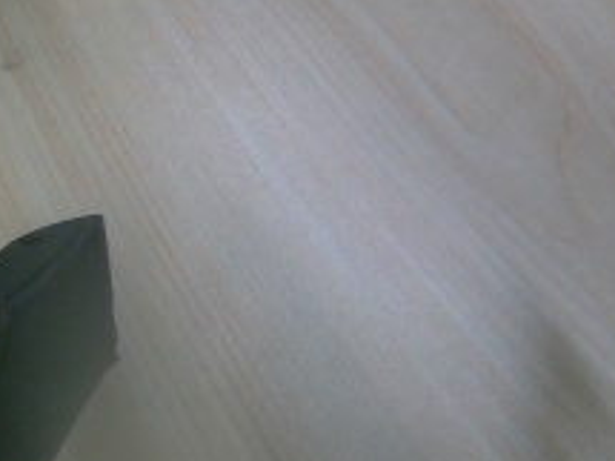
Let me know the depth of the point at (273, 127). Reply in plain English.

The camera is separated from the point at (273, 127) by 144 millimeters.

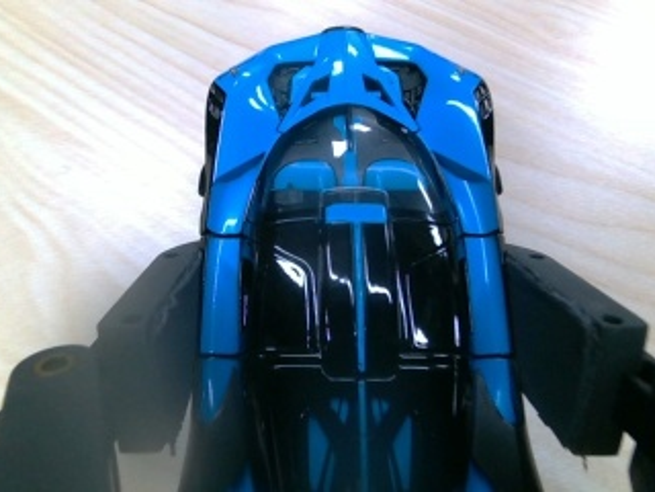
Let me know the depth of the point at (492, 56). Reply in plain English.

The camera is separated from the point at (492, 56) by 163 millimeters.

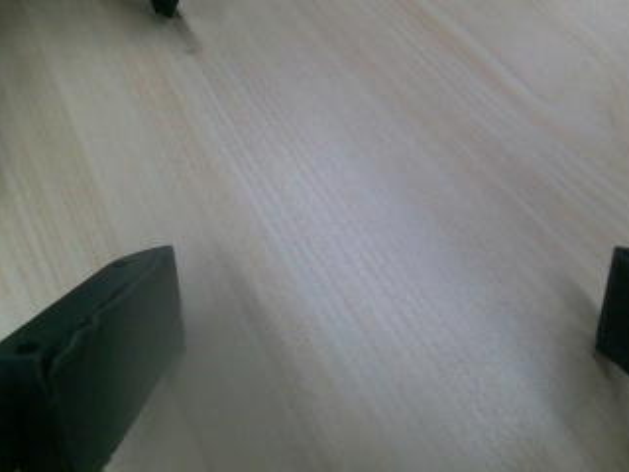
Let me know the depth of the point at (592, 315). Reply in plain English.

The camera is separated from the point at (592, 315) by 93 millimeters.

